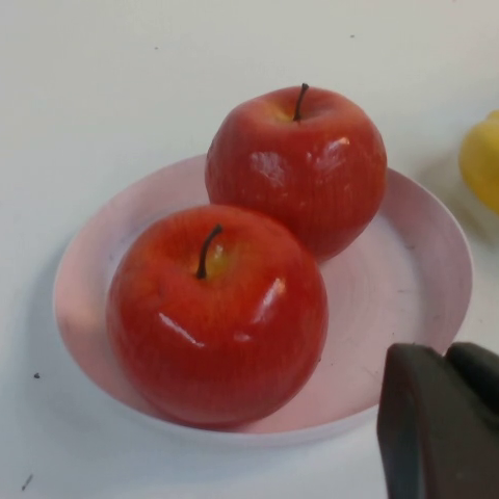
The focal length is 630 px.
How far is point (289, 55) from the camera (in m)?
0.474
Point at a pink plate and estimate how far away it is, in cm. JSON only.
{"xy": [398, 286], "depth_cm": 28.9}
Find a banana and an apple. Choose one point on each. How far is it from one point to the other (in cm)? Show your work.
Banana: at (493, 158), depth ≈ 30.8 cm
Apple: at (218, 307), depth ≈ 20.8 cm
Difference across the image ≈ 15.2 cm
Depth difference = 30.8 − 20.8 = 10.0 cm
Distance = √(difference across the image² + depth difference²) = √(15.2² + 10.0²) = 18.2 cm
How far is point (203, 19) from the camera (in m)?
0.542
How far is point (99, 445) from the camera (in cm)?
25.3
